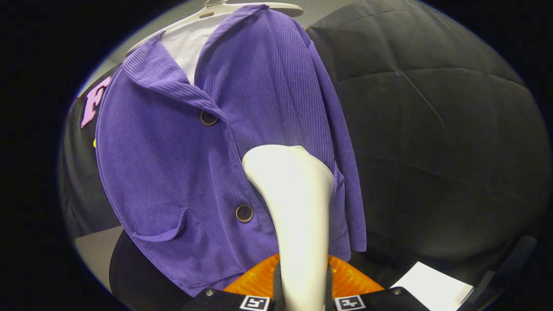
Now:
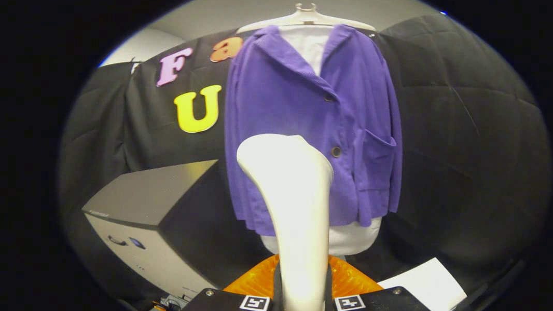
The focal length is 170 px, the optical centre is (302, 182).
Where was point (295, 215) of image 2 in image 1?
moved
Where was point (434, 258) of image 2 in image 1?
[418, 263]
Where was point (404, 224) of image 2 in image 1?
[373, 234]
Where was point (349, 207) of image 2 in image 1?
hidden
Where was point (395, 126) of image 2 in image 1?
[333, 137]
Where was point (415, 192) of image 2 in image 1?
[373, 200]
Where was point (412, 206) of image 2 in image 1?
[374, 215]
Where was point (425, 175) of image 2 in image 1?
[381, 180]
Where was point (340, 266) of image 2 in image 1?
on the gripper
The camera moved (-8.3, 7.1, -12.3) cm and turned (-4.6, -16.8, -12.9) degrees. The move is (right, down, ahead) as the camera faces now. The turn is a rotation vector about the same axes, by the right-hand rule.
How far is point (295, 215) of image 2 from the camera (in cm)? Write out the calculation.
Match in image 1: it moved, so can't triangulate
Depth by eye ≈ 11.4 cm
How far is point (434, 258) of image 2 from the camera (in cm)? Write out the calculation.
Match in image 1: (418, 263)
Lens distortion: too large to triangulate
Depth by eye ≈ 54.8 cm
